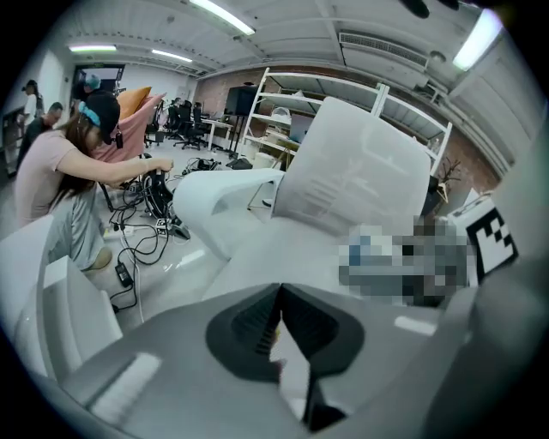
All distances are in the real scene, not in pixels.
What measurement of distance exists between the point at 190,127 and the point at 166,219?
3.490 meters

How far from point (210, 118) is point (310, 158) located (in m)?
4.118

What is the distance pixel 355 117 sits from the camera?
0.308m

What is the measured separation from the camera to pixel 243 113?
2.314 metres

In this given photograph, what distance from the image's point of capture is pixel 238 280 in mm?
203

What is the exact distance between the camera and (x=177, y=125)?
2750 mm

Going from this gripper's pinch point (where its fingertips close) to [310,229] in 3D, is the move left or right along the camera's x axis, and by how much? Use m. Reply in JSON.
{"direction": "right", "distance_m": 0.096}

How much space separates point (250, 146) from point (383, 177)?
268.6 centimetres

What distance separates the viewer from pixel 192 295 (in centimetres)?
44.5

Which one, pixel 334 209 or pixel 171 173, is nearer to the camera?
pixel 334 209

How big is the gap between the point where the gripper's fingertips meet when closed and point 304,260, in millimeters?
198

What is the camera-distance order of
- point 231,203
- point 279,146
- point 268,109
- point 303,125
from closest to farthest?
point 303,125 → point 231,203 → point 279,146 → point 268,109

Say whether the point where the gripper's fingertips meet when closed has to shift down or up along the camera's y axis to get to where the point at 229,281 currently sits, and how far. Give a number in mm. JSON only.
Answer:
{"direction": "down", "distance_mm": 51}

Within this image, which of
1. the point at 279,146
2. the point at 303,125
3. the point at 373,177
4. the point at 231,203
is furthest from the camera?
the point at 279,146

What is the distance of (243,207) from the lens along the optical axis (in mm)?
1175

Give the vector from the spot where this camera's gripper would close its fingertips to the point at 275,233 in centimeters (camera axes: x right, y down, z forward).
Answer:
(-1.5, -1.5, 23.3)

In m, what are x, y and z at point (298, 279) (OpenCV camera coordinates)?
(0.039, 0.121, 0.244)

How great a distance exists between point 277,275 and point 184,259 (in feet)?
1.896

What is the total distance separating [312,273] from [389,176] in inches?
14.74

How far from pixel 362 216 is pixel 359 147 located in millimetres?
221

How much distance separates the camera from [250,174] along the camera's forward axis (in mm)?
240

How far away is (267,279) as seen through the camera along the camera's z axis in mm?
226

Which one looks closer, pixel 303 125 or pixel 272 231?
pixel 272 231

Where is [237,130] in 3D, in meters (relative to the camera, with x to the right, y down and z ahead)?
(-1.007, -2.172, 2.724)

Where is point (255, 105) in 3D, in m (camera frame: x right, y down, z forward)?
(-0.421, -2.062, 1.883)

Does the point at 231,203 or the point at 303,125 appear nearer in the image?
the point at 303,125

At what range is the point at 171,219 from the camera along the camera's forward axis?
0.594 m
